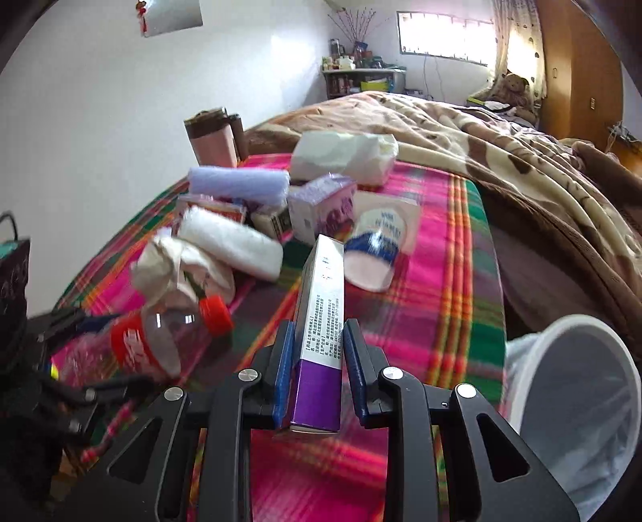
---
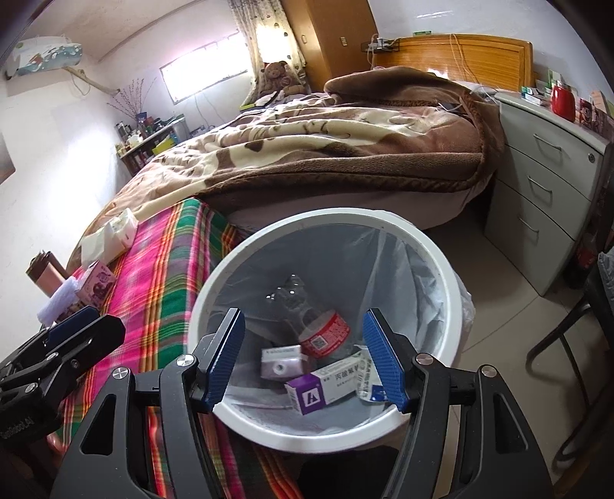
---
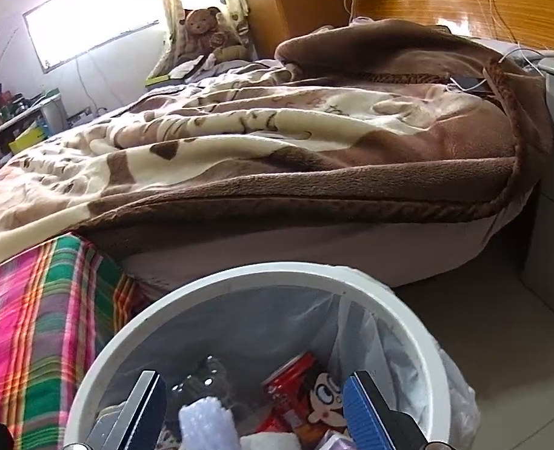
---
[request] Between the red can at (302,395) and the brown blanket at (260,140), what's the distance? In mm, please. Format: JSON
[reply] {"answer_mm": 475}
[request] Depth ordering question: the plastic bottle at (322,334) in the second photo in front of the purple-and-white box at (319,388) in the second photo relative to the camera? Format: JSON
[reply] {"answer": false}
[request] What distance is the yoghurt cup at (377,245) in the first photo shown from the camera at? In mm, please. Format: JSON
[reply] {"answer_mm": 182}
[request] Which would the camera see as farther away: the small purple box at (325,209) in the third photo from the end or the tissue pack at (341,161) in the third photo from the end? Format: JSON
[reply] {"answer": "tissue pack"}
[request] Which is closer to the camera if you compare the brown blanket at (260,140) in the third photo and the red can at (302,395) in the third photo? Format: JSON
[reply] {"answer": "red can"}
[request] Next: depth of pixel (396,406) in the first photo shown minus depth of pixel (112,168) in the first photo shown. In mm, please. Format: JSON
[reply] {"answer_mm": -749}
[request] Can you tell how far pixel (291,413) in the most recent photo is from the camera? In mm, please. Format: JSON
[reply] {"answer_mm": 249}
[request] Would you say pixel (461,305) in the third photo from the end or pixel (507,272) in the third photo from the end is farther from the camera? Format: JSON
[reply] {"answer": "pixel (507,272) in the third photo from the end"}
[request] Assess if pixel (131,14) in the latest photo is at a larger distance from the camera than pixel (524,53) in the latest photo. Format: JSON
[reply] {"answer": true}
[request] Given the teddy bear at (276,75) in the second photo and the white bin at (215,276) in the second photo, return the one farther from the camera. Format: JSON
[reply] {"answer": "teddy bear"}
